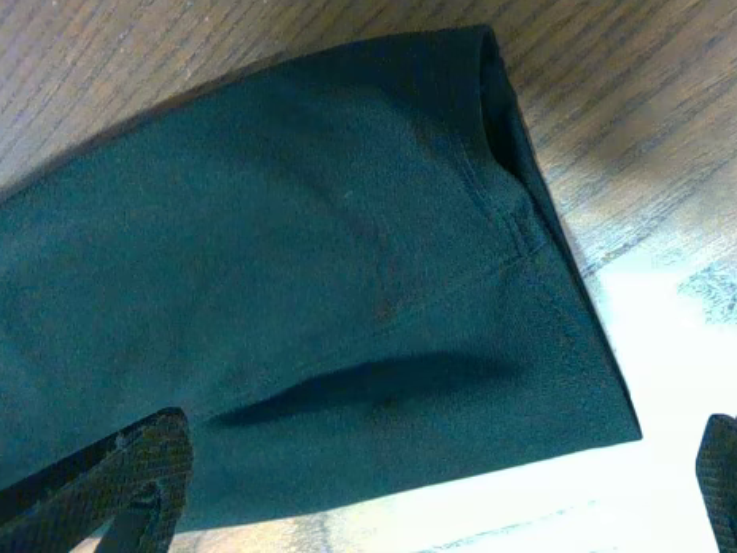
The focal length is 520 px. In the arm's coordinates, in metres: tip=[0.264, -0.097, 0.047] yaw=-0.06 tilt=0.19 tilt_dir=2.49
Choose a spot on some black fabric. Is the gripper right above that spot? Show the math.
Black fabric: pixel (283, 269)
Going straight down, the gripper lands at: (477, 319)
Error right in the picture: about -0.060 m
Error up in the picture: about 0.012 m
Picture right, in the arm's axes = (cos(yaw), sin(yaw)) = (cos(-0.06), sin(-0.06)) = (0.998, -0.060)
Picture up, in the arm's axes = (-sin(yaw), cos(yaw)) = (0.060, 0.998)
Move = error right * picture right + error up * picture up = -0.060 * (0.998, -0.060) + 0.012 * (0.060, 0.998) = (-0.059, 0.016) m
Goal = tip + move = (0.264, -0.097) + (-0.059, 0.016) = (0.205, -0.081) m
Distance to move = sqrt((-0.059)^2 + 0.016^2) = 0.061 m
Lined up (within 0.02 m)? 0.061 >= 0.02, so no
